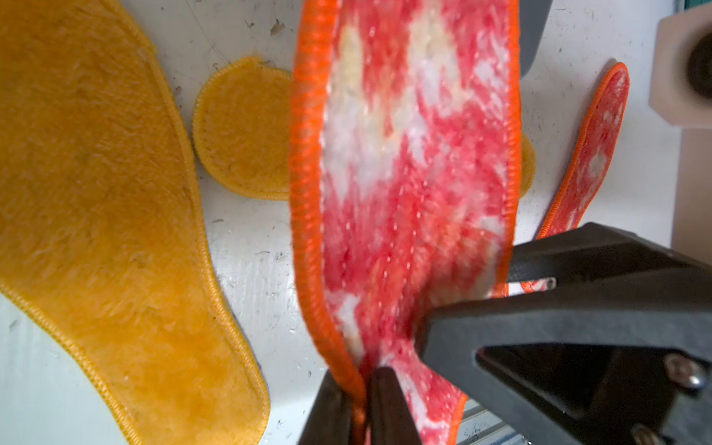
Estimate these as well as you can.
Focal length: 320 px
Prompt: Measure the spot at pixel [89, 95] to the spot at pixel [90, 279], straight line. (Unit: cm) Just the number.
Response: 6.9

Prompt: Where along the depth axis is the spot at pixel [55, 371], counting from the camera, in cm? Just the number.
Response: 14.0

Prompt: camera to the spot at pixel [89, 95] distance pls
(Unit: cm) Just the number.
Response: 12.1

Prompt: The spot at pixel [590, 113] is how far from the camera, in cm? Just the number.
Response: 30.9

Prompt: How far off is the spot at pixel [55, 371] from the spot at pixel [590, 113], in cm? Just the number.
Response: 42.5

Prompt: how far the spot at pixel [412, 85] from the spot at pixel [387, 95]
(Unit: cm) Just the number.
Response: 0.9

